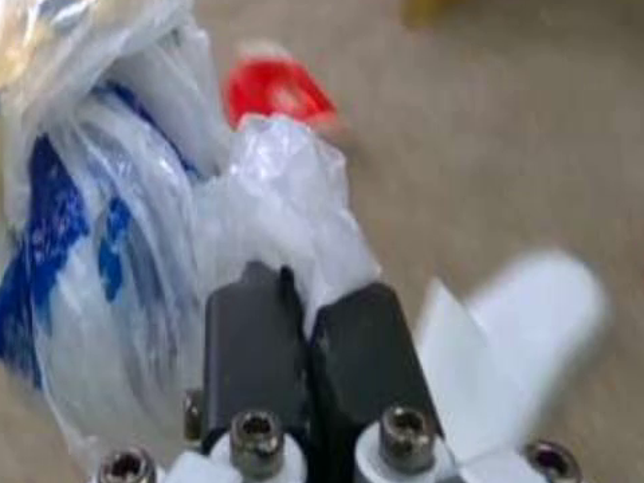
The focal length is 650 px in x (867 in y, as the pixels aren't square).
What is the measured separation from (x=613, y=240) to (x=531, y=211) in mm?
79

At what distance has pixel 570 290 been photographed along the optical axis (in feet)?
1.911

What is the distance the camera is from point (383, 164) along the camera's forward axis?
78.3 centimetres

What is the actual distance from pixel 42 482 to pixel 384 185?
445 mm

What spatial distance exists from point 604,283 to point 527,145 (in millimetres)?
219

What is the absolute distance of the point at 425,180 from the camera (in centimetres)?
75.6

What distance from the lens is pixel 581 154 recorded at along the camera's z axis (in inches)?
31.82

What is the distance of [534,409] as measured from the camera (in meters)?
0.493

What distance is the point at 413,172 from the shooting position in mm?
770

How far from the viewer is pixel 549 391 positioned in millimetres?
510

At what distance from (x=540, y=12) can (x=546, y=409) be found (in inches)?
30.65

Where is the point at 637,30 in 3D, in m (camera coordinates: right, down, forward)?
(0.486, -0.246, 1.093)

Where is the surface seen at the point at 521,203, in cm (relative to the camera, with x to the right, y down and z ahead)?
(20.8, -3.0, 72.9)

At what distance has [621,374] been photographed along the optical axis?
0.553 metres

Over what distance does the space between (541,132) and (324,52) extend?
342 mm

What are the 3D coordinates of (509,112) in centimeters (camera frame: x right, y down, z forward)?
(23.7, -12.5, 88.6)

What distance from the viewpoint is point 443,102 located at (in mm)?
903
